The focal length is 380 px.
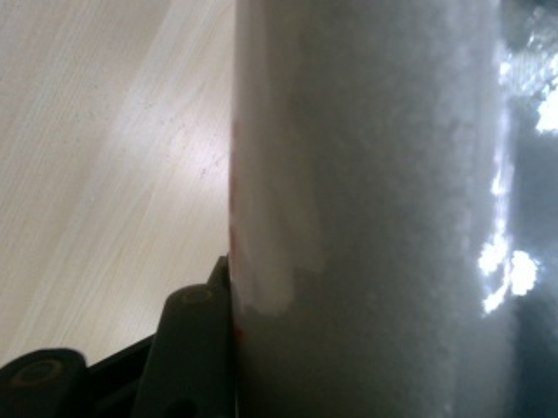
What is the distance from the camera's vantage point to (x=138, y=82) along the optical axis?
0.789ft

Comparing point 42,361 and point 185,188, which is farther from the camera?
point 185,188

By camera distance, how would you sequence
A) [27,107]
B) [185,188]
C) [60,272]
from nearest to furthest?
[27,107] < [60,272] < [185,188]

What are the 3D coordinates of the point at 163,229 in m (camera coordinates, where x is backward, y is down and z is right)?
(-0.345, 0.018, -0.102)

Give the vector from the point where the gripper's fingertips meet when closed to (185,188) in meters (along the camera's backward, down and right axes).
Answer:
(-0.244, -0.025, -0.102)

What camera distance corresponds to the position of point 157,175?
0.30 meters

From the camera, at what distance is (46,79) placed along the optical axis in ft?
0.60

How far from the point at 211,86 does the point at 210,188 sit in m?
0.12

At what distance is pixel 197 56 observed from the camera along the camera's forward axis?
0.947 ft

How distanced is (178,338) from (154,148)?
9.36 inches

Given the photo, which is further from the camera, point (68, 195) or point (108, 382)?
point (68, 195)

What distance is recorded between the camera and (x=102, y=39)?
0.663 ft

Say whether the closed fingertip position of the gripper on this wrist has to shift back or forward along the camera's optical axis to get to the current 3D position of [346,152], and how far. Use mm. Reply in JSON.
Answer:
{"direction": "back", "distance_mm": 58}

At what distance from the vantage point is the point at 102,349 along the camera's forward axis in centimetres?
32.7

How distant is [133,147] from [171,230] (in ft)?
0.39

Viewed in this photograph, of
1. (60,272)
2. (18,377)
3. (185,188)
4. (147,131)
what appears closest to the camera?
(18,377)

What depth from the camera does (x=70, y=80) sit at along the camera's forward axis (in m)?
0.20

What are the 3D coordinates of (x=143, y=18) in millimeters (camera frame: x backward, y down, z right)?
(-224, -110, -77)

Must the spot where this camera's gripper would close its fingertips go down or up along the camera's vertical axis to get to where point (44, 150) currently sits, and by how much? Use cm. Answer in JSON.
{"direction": "up", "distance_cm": 3.6}

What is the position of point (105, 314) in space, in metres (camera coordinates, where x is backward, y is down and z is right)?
(-0.311, 0.084, -0.137)

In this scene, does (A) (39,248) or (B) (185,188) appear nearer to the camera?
(A) (39,248)

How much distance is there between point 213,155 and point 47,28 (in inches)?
8.33

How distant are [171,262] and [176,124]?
0.15 metres

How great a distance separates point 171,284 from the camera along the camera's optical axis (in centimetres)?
40.9

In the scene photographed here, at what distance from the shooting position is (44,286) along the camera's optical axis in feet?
0.77

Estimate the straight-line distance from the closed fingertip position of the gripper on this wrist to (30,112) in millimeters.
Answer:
157

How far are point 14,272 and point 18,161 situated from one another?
0.06 m
